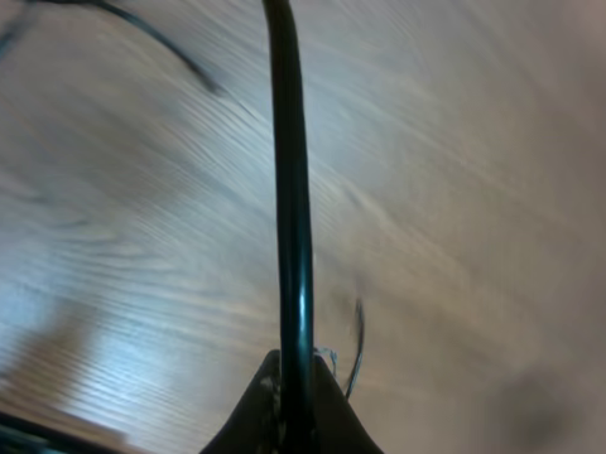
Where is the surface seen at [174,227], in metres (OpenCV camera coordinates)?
(-0.119, 0.001, 0.381)

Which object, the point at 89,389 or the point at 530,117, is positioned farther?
the point at 530,117

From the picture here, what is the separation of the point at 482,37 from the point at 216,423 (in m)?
0.50

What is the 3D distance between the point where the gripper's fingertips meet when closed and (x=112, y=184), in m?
0.32

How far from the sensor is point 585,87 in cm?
47.0

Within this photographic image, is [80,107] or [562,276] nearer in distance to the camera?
[80,107]

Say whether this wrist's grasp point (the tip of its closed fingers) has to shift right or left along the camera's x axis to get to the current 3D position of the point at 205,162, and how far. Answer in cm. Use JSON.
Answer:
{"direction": "left", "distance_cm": 8.8}

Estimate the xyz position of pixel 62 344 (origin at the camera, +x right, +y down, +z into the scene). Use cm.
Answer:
(-22.5, 11.1, 37.9)

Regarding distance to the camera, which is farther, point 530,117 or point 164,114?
point 530,117

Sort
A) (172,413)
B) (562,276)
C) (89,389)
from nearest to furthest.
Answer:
1. (89,389)
2. (172,413)
3. (562,276)

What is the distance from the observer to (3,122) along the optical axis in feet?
1.06

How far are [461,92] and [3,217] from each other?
0.45 metres

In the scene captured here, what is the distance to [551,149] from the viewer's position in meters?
0.48

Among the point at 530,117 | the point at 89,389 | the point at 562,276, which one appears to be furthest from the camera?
the point at 562,276

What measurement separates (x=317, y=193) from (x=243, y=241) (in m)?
0.09

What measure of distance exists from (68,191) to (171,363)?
0.20m

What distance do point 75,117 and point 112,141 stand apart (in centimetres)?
3.4

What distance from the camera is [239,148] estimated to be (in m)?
0.38

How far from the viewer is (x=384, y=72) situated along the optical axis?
1.311 feet

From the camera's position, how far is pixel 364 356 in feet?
1.57

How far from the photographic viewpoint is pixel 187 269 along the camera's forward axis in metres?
0.40

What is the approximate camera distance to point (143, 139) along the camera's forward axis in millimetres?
354

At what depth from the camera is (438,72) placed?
415 mm

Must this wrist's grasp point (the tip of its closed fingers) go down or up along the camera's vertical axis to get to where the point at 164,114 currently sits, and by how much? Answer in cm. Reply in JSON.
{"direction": "up", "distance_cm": 13.2}

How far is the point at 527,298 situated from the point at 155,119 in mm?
488

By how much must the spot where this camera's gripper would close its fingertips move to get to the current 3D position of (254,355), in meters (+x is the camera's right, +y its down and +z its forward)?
(-0.051, 0.103, 0.344)

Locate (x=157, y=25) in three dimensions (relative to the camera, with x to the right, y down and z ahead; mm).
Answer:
(-120, -166, 335)
